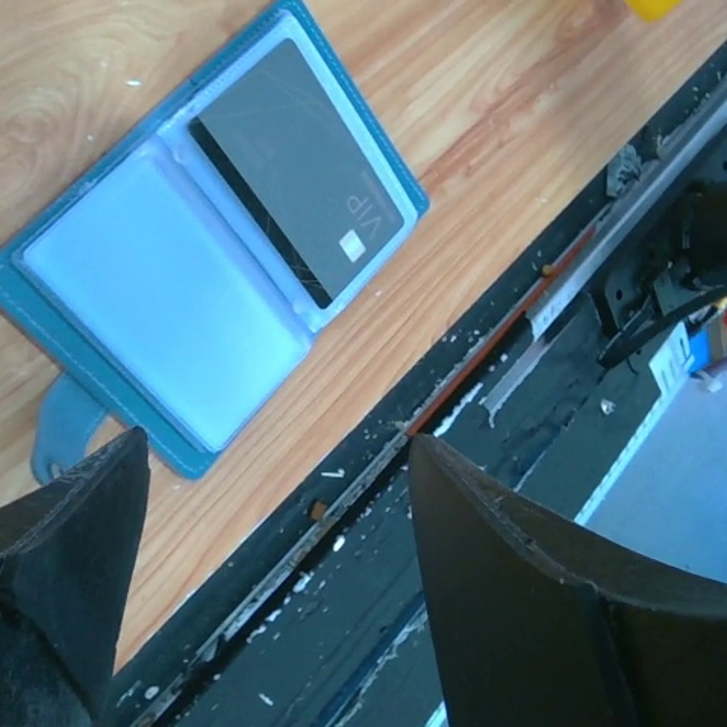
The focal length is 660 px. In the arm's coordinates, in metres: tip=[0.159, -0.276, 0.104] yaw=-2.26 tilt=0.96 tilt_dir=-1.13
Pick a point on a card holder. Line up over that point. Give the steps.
Card holder: pixel (190, 264)
Going straight down, the gripper lands at: (147, 407)
Gap right in the picture: about 0.015 m
Gap up in the picture: about 0.048 m
Picture right, in the arm's axes = (cos(yaw), sin(yaw)) = (cos(-2.26), sin(-2.26)) = (-0.636, -0.772)
Picture up, in the arm's axes = (-sin(yaw), cos(yaw)) = (0.772, -0.636)
Move = gap right * picture right + gap up * picture up = 0.015 * (-0.636, -0.772) + 0.048 * (0.772, -0.636) = (0.028, -0.042) m
Goal = tip + move = (0.159, -0.276) + (0.028, -0.042) = (0.187, -0.318) m
Distance to move = sqrt(0.028^2 + (-0.042)^2) = 0.050 m
Already lined up (within 0.02 m)? 0.050 >= 0.02, so no
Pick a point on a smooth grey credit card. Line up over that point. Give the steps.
Smooth grey credit card: pixel (270, 132)
Going straight down, the gripper lands at: (147, 407)
Gap right in the picture: about 0.043 m
Gap up in the picture: about 0.097 m
Picture right, in the arm's axes = (cos(yaw), sin(yaw)) = (cos(-2.26), sin(-2.26)) = (-0.636, -0.772)
Picture up, in the arm's axes = (-sin(yaw), cos(yaw)) = (0.772, -0.636)
Move = gap right * picture right + gap up * picture up = 0.043 * (-0.636, -0.772) + 0.097 * (0.772, -0.636) = (0.048, -0.095) m
Goal = tip + move = (0.159, -0.276) + (0.048, -0.095) = (0.207, -0.371) m
Distance to move = sqrt(0.048^2 + (-0.095)^2) = 0.106 m
Already lined up (within 0.02 m)? 0.106 >= 0.02, so no
